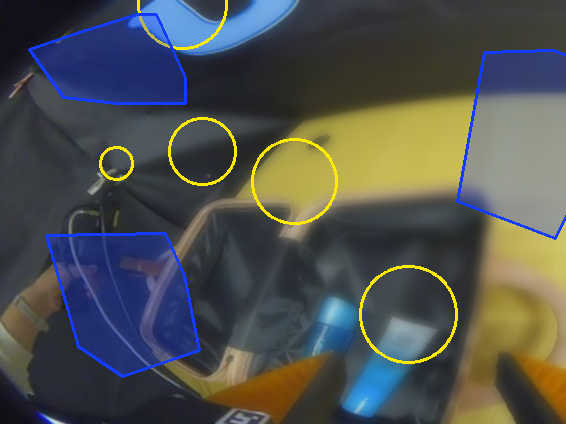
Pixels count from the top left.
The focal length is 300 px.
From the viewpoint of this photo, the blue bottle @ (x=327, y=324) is 291 millimetres away.
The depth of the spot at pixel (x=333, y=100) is 648 millimetres.
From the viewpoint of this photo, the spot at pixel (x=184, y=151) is 740 millimetres away.
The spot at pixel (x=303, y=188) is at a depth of 595 millimetres.
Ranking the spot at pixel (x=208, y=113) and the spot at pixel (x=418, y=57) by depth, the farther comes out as the spot at pixel (x=208, y=113).
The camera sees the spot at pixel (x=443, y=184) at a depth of 371 millimetres.
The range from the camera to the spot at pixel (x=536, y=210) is 255 millimetres.
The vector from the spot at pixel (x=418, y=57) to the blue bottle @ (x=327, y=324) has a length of 515 millimetres.
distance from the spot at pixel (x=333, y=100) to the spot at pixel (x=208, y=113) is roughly 318 millimetres
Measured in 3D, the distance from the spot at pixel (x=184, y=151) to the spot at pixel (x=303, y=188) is 385 millimetres.
